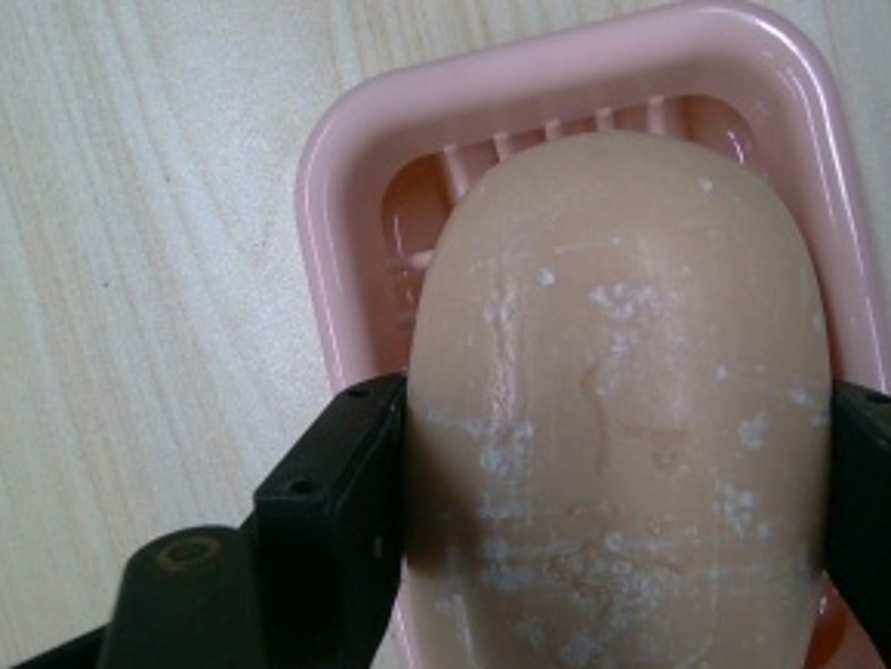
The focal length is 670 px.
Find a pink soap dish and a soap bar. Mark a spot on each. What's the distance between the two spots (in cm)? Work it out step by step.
Pink soap dish: at (704, 72), depth ≈ 9.5 cm
Soap bar: at (618, 451), depth ≈ 6.8 cm
Gap in the image plane ≈ 5.3 cm
Depth gap = 9.5 - 6.8 = 2.7 cm
Distance = sqrt(gap in the image plane^2 + depth gap^2) = sqrt(5.3^2 + 2.7^2) = 5.9 cm
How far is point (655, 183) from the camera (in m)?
0.07
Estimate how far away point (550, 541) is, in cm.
6.9
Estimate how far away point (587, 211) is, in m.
0.07
